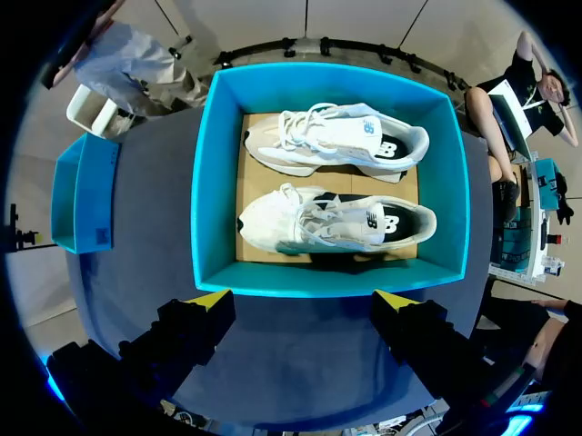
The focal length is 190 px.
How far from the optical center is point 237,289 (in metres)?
0.198

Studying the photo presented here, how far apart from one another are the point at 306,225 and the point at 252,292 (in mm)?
107

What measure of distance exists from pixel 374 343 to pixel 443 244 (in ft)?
0.860

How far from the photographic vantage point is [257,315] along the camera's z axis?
1.119ft

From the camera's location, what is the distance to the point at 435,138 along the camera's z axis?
0.259 meters

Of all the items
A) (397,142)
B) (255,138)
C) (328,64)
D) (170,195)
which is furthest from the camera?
(170,195)

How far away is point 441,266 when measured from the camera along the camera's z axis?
25.7 centimetres

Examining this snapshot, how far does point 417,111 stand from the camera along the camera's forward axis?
265 mm

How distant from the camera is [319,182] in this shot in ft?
1.088

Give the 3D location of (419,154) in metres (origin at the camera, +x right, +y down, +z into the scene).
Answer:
(0.166, -0.098, 0.224)

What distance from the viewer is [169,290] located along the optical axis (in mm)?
337

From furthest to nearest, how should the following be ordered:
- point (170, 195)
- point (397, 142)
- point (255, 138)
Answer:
point (170, 195), point (397, 142), point (255, 138)

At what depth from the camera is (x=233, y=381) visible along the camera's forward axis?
34.4 cm

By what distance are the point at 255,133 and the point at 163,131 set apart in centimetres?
28.7

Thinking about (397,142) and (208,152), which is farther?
(397,142)

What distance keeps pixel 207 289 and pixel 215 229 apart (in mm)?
85

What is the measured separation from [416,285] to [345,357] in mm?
270

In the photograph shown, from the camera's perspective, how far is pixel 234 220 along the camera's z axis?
324 mm

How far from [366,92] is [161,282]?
55.7cm

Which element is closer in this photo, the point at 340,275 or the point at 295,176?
the point at 340,275

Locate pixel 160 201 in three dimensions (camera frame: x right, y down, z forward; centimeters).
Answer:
(-31.3, -4.9, 33.3)

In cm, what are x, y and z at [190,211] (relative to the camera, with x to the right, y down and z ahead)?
(-22.6, -2.5, 33.5)

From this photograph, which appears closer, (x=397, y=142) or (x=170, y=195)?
(x=397, y=142)
